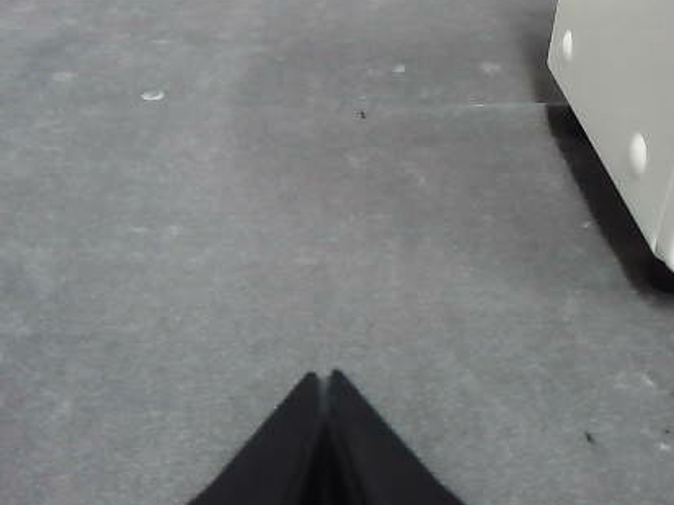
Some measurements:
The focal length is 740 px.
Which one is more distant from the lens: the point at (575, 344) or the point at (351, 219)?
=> the point at (351, 219)
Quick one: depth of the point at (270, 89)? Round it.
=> 0.50 m
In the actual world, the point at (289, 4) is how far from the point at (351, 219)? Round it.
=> 0.35 m
